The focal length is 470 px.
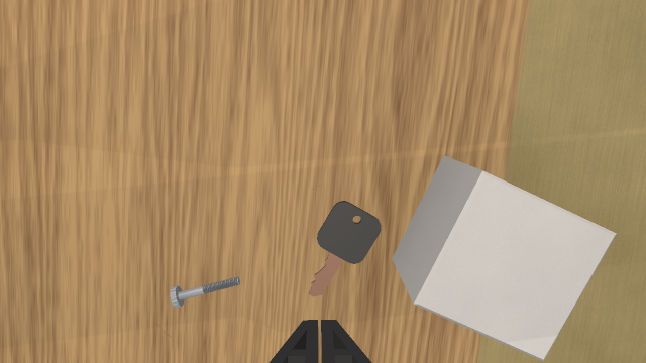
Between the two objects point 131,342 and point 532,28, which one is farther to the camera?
point 131,342

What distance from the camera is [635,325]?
0.747 feet

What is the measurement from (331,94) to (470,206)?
8.2cm

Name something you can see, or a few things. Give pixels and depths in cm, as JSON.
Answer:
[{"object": "key", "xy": [343, 241], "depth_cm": 21.7}, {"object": "cube", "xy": [498, 257], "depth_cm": 16.6}, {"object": "bolt", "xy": [200, 290], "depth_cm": 21.6}]

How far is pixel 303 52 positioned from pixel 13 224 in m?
0.155

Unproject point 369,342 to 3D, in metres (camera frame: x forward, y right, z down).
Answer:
(0.228, 0.022, 0.078)

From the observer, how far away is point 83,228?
21.8 cm

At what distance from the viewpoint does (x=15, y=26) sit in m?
0.203

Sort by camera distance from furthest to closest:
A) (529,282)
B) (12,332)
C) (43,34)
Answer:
(12,332), (43,34), (529,282)

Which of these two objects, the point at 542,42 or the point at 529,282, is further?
the point at 542,42

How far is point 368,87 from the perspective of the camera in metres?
0.209

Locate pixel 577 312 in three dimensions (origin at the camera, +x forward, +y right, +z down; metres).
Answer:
(0.227, 0.122, 0.064)

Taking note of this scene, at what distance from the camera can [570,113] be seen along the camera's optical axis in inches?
8.33

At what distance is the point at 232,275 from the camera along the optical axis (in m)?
0.222

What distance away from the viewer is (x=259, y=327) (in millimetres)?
226

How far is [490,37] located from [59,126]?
19.5cm

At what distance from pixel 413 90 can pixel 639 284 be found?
14.4 centimetres

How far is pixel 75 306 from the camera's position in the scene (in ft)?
0.734
